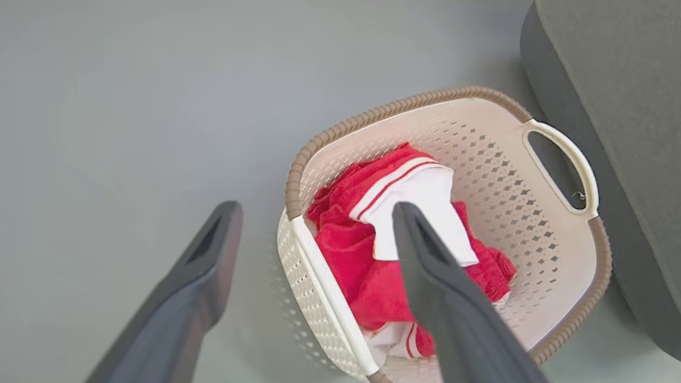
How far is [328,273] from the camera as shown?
0.25 metres

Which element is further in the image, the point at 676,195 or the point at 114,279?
the point at 676,195

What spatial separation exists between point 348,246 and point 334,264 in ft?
0.07

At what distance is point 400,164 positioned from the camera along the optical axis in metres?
0.39

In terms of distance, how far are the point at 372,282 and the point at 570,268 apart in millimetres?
199

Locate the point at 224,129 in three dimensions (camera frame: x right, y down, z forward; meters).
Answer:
(-0.131, -0.070, 0.418)

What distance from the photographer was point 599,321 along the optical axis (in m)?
0.52

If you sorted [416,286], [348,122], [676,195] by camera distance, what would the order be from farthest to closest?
1. [676,195]
2. [348,122]
3. [416,286]

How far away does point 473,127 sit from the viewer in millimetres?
415

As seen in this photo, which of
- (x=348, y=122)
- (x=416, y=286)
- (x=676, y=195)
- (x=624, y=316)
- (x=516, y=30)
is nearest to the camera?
(x=416, y=286)

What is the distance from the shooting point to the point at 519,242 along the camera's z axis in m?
0.43

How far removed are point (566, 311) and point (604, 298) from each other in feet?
0.89

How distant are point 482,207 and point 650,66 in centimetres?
23.2

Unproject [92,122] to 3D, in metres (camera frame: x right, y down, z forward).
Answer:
(-0.253, -0.071, 0.363)

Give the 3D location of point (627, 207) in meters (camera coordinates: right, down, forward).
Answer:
(0.335, 0.019, 0.469)

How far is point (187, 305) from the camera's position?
0.07 m

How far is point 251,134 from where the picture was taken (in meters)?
0.43

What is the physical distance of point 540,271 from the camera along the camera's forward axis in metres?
0.40

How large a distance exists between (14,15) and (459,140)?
1.651 feet

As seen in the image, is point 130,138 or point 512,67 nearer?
point 130,138

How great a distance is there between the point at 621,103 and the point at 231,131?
44.8 cm

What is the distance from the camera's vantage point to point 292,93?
18.54 inches

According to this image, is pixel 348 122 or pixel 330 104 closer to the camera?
pixel 348 122
